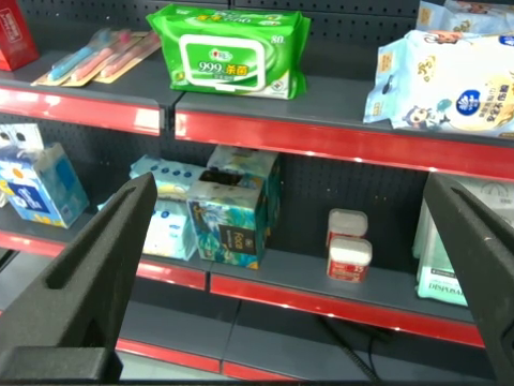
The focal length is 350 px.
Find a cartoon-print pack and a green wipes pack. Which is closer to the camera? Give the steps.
Cartoon-print pack: at (508, 86), depth ≈ 37.8 cm
Green wipes pack: at (231, 49), depth ≈ 44.5 cm
Depths: 37.8 < 44.5
Answer: cartoon-print pack
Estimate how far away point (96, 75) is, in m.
0.536
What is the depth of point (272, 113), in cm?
46.0
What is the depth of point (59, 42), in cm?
64.0
